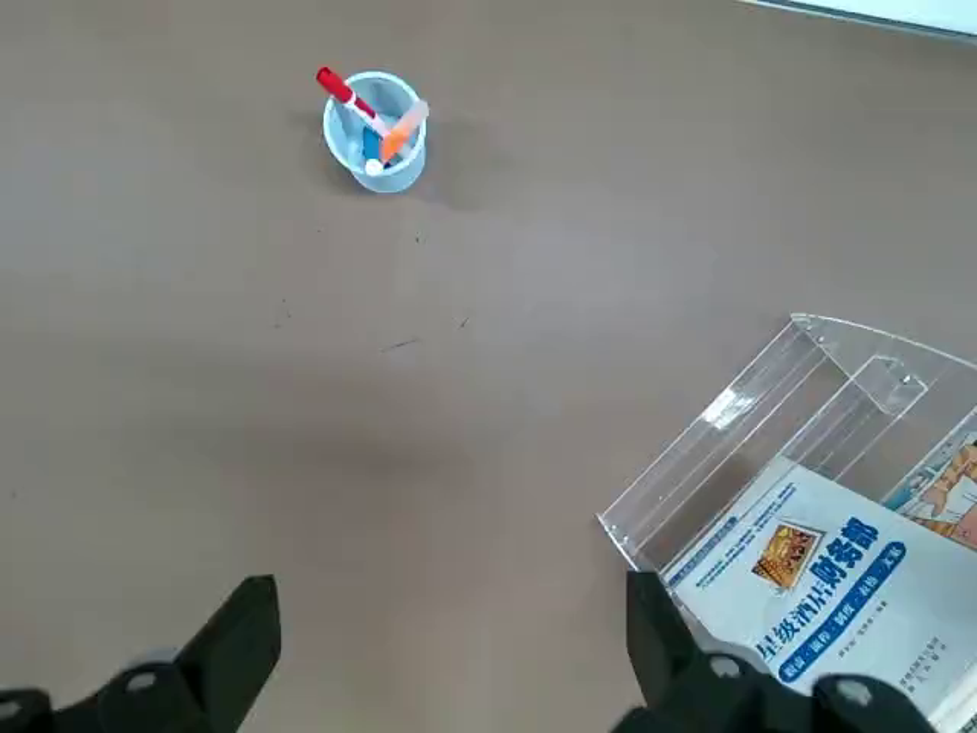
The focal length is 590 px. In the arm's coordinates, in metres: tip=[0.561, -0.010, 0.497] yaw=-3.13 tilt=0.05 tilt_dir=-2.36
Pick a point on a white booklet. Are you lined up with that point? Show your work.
White booklet: pixel (812, 576)
Spot straight below the gripper: (469, 382)
Offset right in the image ≈ 0.274 m
Offset up in the image ≈ -0.141 m
Image right, in the arm's axes = (cos(yaw), sin(yaw)) = (cos(-3.13), sin(-3.13)) = (-1.000, -0.012)
Image up, in the arm's axes = (-sin(yaw), cos(yaw)) = (0.012, -1.000)
Move = offset right * image right + offset up * image up = 0.274 * (-1.000, -0.012) + (-0.141) * (0.012, -1.000) = (-0.276, 0.138) m
Target = tip + move = (0.561, -0.010) + (-0.276, 0.138) = (0.285, 0.128) m
Length of the move = sqrt((-0.276)^2 + 0.138^2) = 0.309 m
Lined up (within 0.02 m)? 0.309 >= 0.02, so no
